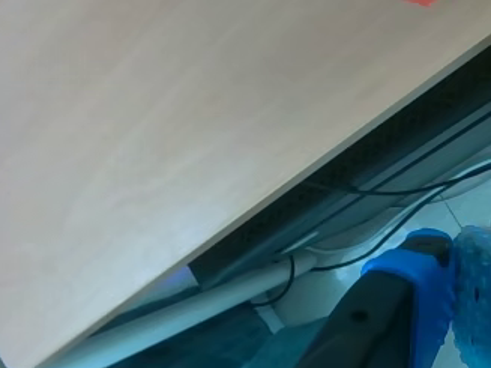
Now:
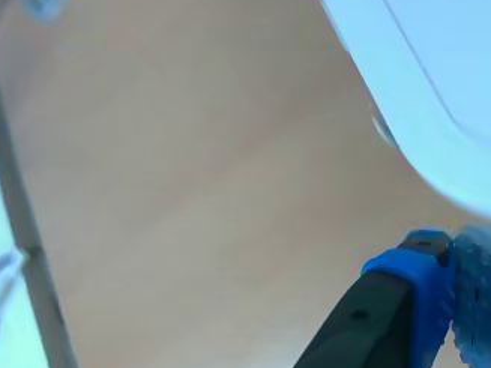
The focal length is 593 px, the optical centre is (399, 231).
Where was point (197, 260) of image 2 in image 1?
[18, 65]
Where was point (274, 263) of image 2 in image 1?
[102, 56]
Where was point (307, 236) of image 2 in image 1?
[133, 20]
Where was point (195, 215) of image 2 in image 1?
[6, 14]
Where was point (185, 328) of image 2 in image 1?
[19, 142]
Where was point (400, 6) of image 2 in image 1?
out of view
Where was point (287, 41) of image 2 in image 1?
out of view
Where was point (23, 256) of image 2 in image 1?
out of view
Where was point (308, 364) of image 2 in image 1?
on the gripper
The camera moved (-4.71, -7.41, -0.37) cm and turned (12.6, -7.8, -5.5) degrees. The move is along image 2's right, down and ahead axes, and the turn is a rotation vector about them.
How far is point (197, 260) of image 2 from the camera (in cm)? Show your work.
Same point in image 1: (18, 65)
Lens distortion: too large to triangulate
Estimated depth ≈ 52.6 cm
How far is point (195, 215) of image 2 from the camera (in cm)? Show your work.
Same point in image 1: (6, 14)
Lens distortion: too large to triangulate
Estimated depth ≈ 53.2 cm
